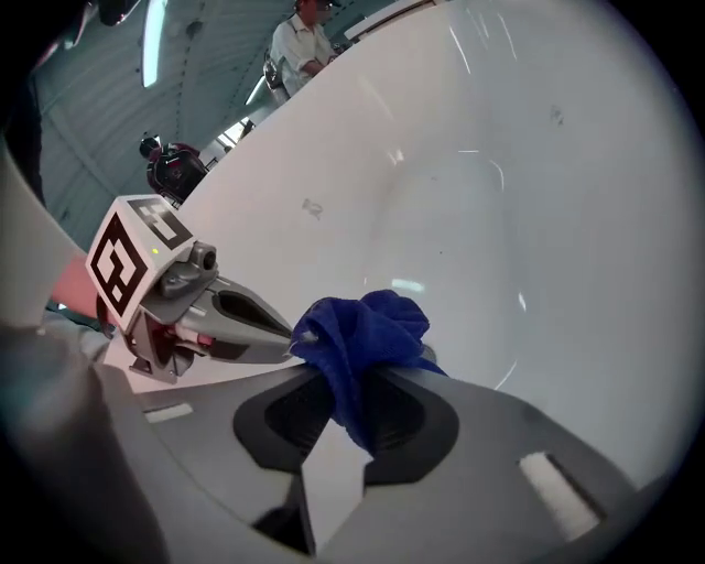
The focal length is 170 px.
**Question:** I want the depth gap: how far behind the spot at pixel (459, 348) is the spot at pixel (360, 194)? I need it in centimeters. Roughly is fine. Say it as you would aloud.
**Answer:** twenty-six centimetres

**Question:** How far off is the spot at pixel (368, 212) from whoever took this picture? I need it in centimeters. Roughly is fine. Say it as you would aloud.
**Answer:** fifty-three centimetres

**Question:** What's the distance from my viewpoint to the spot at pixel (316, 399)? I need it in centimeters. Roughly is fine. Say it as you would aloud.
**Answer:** eight centimetres

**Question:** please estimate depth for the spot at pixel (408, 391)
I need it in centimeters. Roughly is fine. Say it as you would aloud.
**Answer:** seven centimetres

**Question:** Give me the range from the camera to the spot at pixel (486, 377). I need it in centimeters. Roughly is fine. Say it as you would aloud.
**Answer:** twenty centimetres

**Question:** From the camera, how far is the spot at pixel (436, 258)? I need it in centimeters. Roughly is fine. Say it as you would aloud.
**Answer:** thirty-six centimetres

